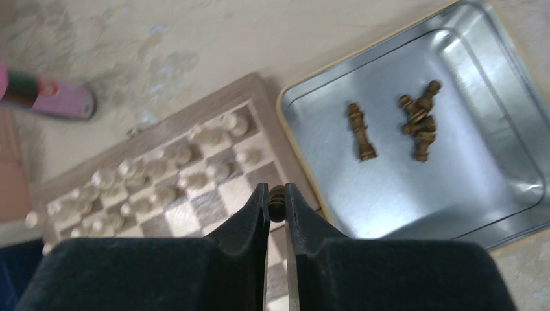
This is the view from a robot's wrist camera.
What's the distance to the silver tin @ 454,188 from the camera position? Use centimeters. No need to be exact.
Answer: 26 cm
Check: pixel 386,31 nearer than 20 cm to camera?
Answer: no
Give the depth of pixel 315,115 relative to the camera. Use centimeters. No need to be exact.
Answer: 28 cm
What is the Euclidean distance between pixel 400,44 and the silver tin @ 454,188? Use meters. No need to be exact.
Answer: 0.14 m
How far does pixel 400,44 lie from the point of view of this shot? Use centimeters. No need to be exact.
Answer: 26 cm
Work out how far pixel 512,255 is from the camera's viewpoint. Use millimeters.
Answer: 249 mm
